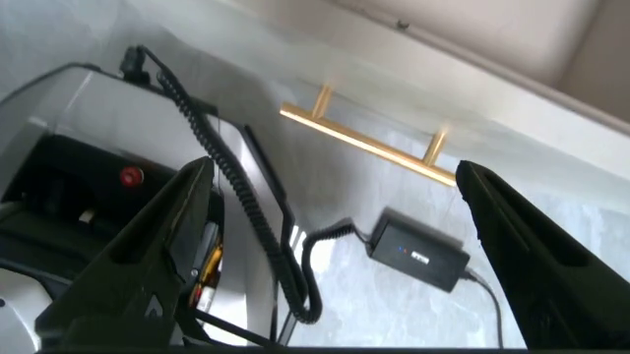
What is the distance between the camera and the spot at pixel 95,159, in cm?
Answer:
44.8cm
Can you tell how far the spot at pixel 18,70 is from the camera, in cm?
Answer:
66.4cm
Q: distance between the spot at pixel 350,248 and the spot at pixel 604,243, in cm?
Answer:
60.3cm
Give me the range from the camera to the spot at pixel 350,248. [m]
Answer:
0.706m
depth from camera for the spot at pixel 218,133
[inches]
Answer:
17.0in
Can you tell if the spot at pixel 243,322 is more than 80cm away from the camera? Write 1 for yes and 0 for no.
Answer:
0
